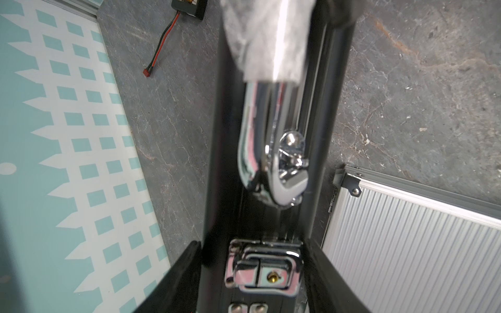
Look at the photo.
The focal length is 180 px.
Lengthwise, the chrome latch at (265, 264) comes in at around 3.6cm.
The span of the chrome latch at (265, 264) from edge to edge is 2.5cm.
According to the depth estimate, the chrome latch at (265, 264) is 8.1cm from the camera.
